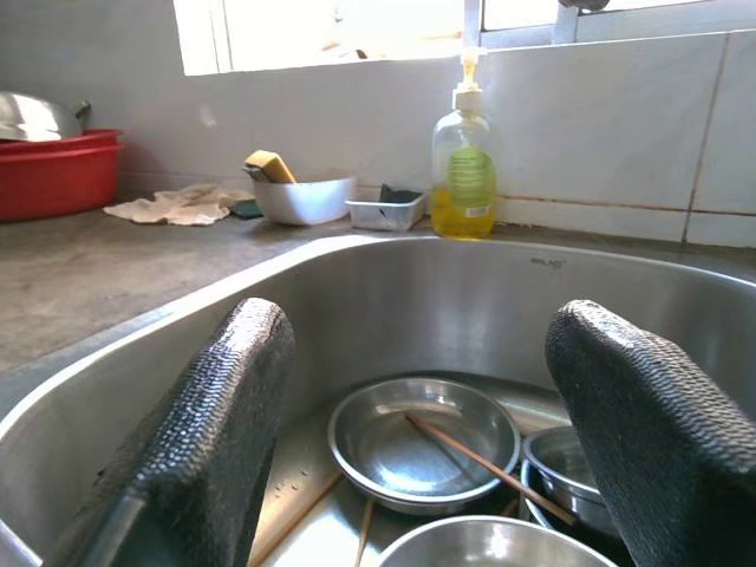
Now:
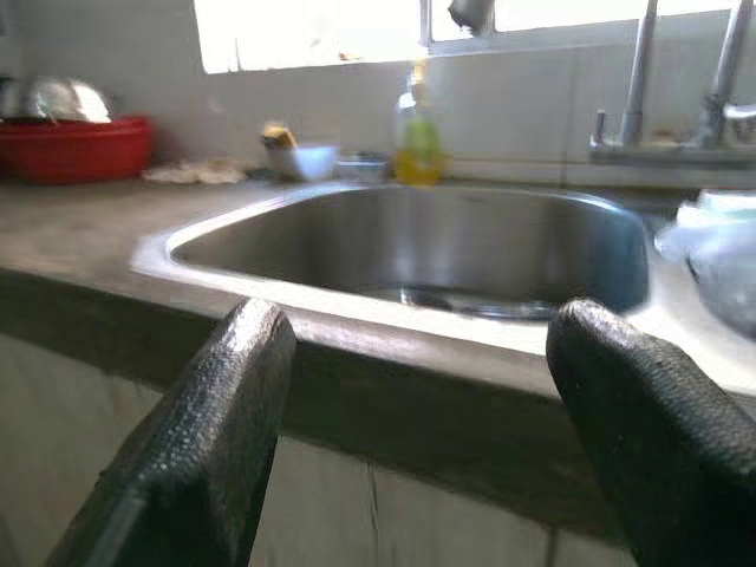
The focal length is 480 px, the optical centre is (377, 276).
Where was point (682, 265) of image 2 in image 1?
out of view
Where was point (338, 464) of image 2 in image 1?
out of view
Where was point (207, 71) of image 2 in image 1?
[189, 72]
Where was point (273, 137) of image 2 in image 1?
[259, 166]
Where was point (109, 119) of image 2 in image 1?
[59, 137]
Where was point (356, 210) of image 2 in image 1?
[373, 273]
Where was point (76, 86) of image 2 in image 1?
[18, 100]
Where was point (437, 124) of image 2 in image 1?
[494, 151]
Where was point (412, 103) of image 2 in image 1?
[458, 120]
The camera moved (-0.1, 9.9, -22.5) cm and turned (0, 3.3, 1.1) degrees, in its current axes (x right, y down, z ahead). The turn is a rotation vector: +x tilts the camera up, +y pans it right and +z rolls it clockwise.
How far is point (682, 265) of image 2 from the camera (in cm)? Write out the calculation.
Match in image 1: out of view, so can't triangulate
Depth by eye ≈ 37.1 cm
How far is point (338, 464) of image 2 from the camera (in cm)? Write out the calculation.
Match in image 1: out of view, so can't triangulate
Depth by eye ≈ 31.9 cm
